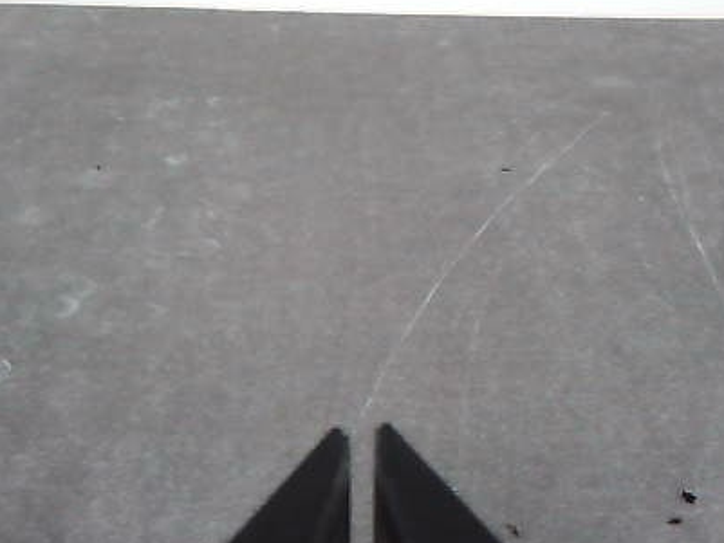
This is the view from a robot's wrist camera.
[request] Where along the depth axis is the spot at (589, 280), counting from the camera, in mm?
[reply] About 382 millimeters.
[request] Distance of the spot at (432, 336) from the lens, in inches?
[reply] Estimated at 13.4 inches.
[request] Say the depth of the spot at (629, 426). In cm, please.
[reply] Close to 30.4 centimeters.
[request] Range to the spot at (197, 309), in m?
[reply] It's 0.347 meters away.
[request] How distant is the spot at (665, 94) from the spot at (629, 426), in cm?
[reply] It's about 36.0 centimeters.
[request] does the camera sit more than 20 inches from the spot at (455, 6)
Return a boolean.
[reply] true
